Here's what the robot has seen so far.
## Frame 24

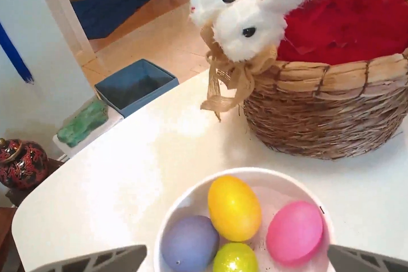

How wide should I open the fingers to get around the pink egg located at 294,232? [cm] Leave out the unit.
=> 4.3
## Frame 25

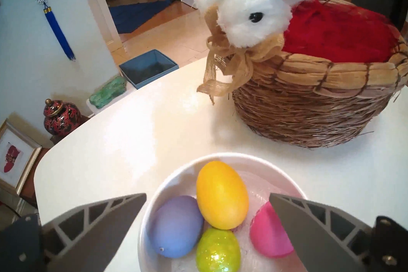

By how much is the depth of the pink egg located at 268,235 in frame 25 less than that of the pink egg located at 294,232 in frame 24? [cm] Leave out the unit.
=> 6.9
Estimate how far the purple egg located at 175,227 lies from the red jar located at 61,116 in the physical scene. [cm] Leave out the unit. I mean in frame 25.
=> 110.2
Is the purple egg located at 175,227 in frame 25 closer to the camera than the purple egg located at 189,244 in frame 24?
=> Yes
